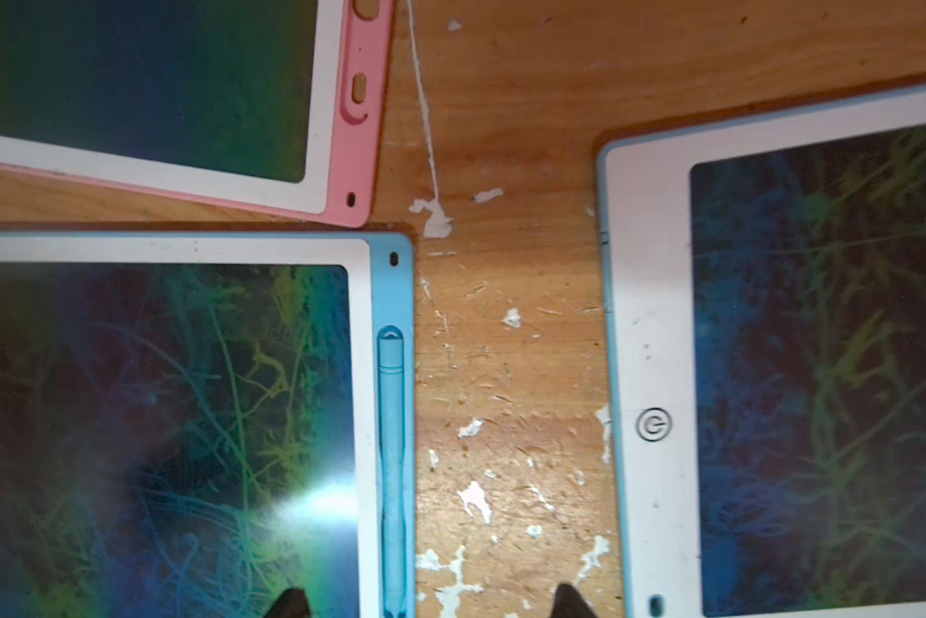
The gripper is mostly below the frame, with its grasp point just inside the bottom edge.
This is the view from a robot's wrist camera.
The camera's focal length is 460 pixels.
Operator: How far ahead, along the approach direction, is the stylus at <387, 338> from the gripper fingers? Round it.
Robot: 10 centimeters.
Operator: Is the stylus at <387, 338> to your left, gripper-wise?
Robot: Yes.
